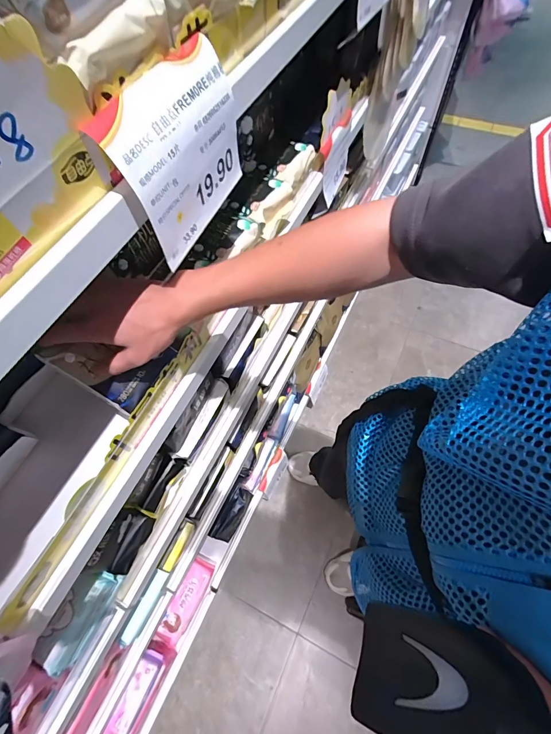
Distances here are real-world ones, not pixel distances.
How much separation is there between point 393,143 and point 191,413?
1.503 metres

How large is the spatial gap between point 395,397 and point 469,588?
23.7 centimetres

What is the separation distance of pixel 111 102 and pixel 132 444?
32.9 centimetres

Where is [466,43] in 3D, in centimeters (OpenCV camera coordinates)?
(84.8, -143.6, 154.5)

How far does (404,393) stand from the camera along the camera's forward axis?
449 mm

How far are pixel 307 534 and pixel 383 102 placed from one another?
1295 mm

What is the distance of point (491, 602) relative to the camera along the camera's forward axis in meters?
0.243

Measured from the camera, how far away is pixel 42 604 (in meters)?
0.356

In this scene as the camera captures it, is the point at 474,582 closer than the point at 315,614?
Yes

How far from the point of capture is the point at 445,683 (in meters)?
0.196

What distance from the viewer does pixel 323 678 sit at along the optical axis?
1.079 meters

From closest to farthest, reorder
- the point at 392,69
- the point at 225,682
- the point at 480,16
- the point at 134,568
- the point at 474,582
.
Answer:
the point at 474,582 → the point at 134,568 → the point at 392,69 → the point at 225,682 → the point at 480,16

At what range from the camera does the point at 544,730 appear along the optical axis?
18.5cm

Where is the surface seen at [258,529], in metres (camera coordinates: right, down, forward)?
(-0.060, 0.578, 1.239)

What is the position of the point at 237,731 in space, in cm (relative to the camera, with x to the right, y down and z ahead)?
(-11.2, 108.5, 103.6)

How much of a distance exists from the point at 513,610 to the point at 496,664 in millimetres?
44

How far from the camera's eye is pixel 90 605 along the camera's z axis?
1.649 feet

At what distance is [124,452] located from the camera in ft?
1.318

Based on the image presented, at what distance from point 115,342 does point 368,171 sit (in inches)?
41.11

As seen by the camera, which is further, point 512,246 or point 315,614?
point 315,614

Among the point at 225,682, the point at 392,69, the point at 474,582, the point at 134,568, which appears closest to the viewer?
the point at 474,582

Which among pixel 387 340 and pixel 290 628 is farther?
pixel 387 340

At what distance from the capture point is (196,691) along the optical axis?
106.4 cm
